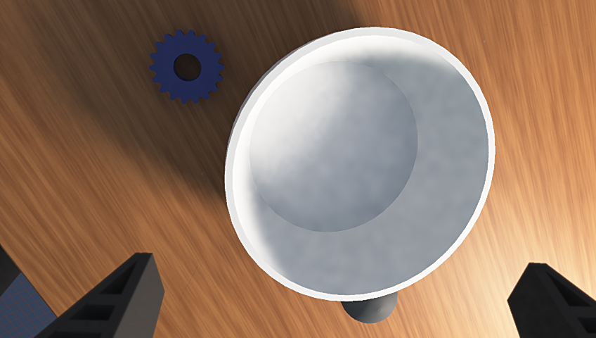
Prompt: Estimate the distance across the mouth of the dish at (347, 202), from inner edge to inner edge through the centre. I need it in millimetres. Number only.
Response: 140

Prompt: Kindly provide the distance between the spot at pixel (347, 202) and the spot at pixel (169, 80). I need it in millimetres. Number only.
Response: 137

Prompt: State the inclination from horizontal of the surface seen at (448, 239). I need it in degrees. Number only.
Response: 89

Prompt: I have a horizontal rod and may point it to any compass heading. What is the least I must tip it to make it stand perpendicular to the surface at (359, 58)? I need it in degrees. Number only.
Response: 26

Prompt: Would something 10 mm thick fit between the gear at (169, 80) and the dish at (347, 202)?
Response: yep

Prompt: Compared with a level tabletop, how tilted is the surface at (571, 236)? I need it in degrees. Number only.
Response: 0

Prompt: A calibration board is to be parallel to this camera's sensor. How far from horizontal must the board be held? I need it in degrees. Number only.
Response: 20

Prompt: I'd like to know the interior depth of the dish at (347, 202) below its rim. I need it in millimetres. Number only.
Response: 56

